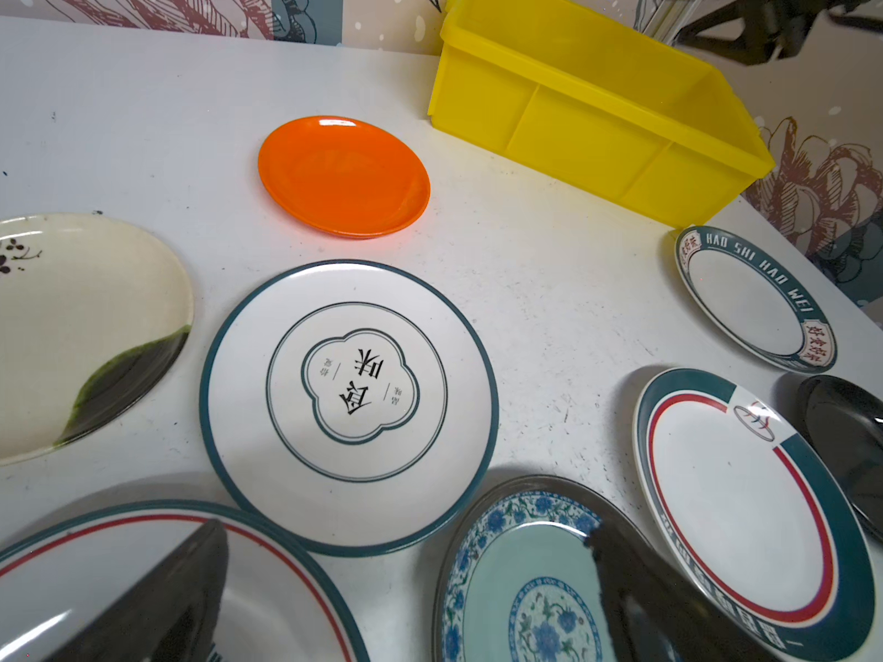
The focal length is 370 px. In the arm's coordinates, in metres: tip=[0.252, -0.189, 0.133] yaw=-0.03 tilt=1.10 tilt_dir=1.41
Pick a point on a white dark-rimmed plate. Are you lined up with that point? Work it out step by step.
White dark-rimmed plate: pixel (350, 410)
Going straight down, the gripper lands at: (345, 570)
Error right in the picture ≈ -0.005 m
Error up in the picture ≈ 0.081 m
Picture right, in the arm's axes = (cos(yaw), sin(yaw)) = (cos(-0.03), sin(-0.03)) = (1.000, -0.030)
Picture up, in the arm's axes = (-sin(yaw), cos(yaw)) = (0.030, 1.000)
Move = error right × picture right + error up × picture up = -0.005 × (1.000, -0.030) + 0.081 × (0.030, 1.000) = (-0.003, 0.081) m
Goal = tip + move = (0.252, -0.189) + (-0.003, 0.081) = (0.249, -0.108) m
Length of the move = √((-0.003)² + 0.081²) = 0.081 m
Lined up (within 0.02 m)? 0.081 ≥ 0.02, so no
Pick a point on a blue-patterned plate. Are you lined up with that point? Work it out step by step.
Blue-patterned plate: pixel (519, 608)
Going straight down, the gripper lands at: (345, 570)
Error right in the picture ≈ 0.095 m
Error up in the picture ≈ -0.015 m
Picture right, in the arm's axes = (cos(yaw), sin(yaw)) = (cos(-0.03), sin(-0.03)) = (1.000, -0.030)
Picture up, in the arm's axes = (-sin(yaw), cos(yaw)) = (0.030, 1.000)
Move = error right × picture right + error up × picture up = 0.095 × (1.000, -0.030) + (-0.015) × (0.030, 1.000) = (0.095, -0.018) m
Goal = tip + move = (0.252, -0.189) + (0.095, -0.018) = (0.347, -0.207) m
Length of the move = √(0.095² + (-0.018)²) = 0.097 m
Lined up (within 0.02 m)? 0.097 ≥ 0.02, so no
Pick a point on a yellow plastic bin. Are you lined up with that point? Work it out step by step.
Yellow plastic bin: pixel (556, 88)
Going straight down, the gripper lands at: (345, 570)
Error right in the picture ≈ 0.160 m
Error up in the picture ≈ 0.379 m
Picture right, in the arm's axes = (cos(yaw), sin(yaw)) = (cos(-0.03), sin(-0.03)) = (1.000, -0.030)
Picture up, in the arm's axes = (-sin(yaw), cos(yaw)) = (0.030, 1.000)
Move = error right × picture right + error up × picture up = 0.160 × (1.000, -0.030) + 0.379 × (0.030, 1.000) = (0.171, 0.374) m
Goal = tip + move = (0.252, -0.189) + (0.171, 0.374) = (0.423, 0.185) m
Length of the move = √(0.171² + 0.374²) = 0.411 m
Lined up (within 0.02 m)? 0.411 ≥ 0.02, so no
